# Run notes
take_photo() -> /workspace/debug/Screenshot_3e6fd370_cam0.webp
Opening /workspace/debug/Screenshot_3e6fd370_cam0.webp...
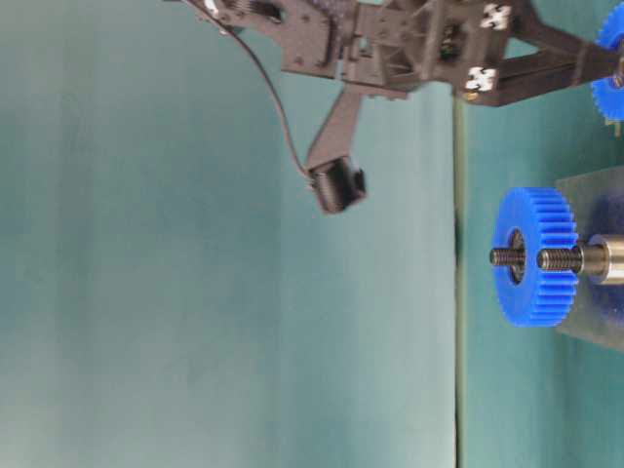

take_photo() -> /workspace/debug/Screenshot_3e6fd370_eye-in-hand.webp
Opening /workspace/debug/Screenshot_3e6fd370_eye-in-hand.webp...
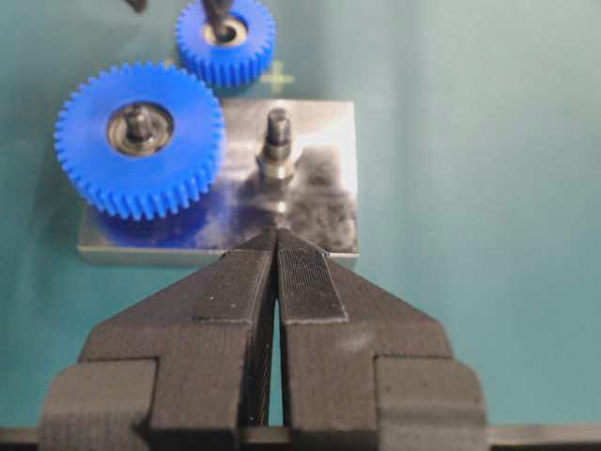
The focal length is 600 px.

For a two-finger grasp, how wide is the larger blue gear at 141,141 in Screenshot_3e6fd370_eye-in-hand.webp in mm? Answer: About 79 millimetres.
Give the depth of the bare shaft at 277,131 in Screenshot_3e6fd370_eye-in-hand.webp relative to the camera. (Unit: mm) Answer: Looks like 269 millimetres.
